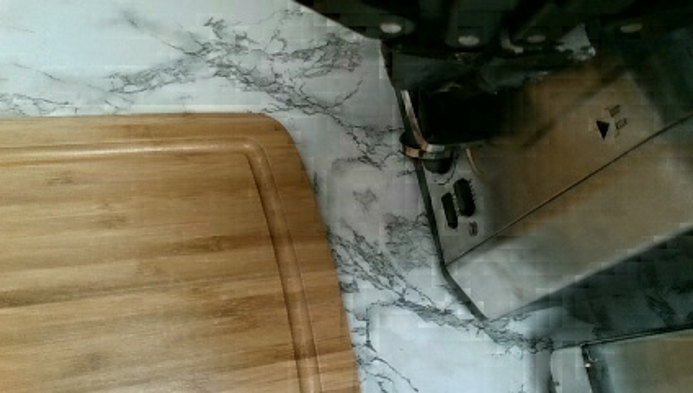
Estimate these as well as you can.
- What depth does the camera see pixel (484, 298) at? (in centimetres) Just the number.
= 22.5
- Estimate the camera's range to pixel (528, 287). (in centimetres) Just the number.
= 19.7
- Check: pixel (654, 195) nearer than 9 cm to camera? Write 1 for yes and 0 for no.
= 0
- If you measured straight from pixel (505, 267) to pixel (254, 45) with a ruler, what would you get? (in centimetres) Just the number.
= 19.3
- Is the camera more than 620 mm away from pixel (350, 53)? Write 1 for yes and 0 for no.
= 0
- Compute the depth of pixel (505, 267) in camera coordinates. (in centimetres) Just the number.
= 20.2
